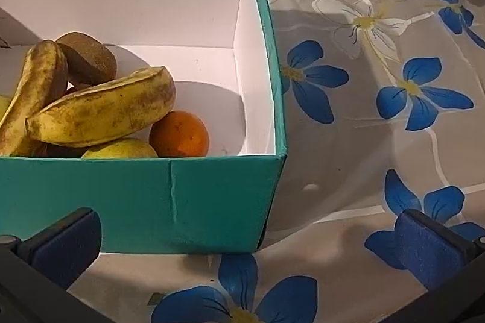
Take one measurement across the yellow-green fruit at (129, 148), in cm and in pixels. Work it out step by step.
Real span ≈ 3.9 cm
Edge pixels: (89, 148), (152, 148)
Span in the image = 152 − 89 = 63 px
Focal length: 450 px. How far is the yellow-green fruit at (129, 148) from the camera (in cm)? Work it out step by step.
Distance = focal length × real span / span in the image = 450 × 3.9 / 63 = 27.9 cm
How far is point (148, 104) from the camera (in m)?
0.271
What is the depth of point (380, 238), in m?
0.300
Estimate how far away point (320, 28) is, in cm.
45.4
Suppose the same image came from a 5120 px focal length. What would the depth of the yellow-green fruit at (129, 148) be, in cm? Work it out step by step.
Distance = focal length × real span / span in the image = 5120 × 3.9 / 63 = 317.0 cm
